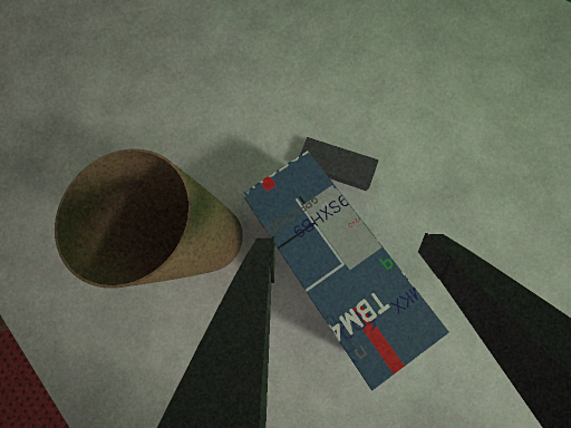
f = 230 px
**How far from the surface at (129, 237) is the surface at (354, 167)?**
22.3 centimeters

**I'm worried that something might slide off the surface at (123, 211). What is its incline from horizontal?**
89°

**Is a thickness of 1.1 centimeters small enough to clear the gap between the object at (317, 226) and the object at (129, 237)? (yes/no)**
yes

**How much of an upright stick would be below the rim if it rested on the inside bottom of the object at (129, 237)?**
12.5 centimeters

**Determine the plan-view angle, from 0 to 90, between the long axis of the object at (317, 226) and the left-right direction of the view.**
56°

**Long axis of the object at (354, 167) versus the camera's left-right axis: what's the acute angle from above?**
22°

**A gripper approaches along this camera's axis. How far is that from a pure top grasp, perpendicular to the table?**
13°

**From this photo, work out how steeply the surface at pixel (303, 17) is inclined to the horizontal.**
0°

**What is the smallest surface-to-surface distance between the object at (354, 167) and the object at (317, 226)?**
0.7 centimeters

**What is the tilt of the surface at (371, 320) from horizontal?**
0°

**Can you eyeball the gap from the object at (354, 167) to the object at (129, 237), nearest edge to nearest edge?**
8.9 centimeters

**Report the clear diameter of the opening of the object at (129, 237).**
7.8 centimeters

